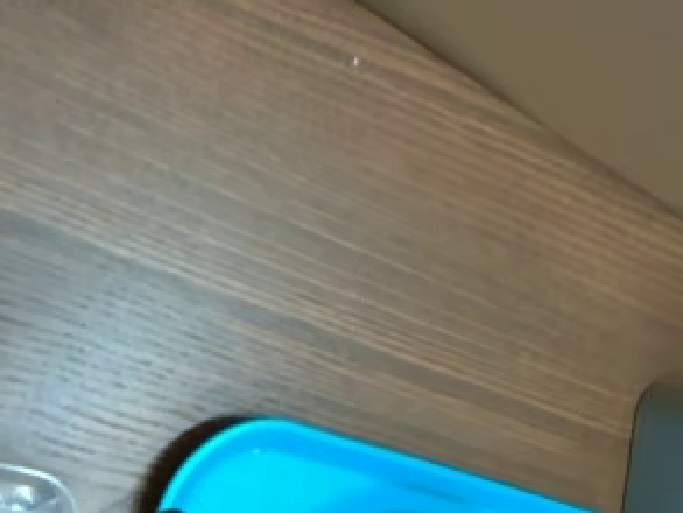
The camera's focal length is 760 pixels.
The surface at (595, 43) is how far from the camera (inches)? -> 14.5
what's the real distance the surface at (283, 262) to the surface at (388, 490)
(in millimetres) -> 122
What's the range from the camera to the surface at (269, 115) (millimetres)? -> 356
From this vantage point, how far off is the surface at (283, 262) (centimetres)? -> 35.1
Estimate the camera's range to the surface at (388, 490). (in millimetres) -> 365
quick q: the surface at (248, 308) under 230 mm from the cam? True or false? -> false
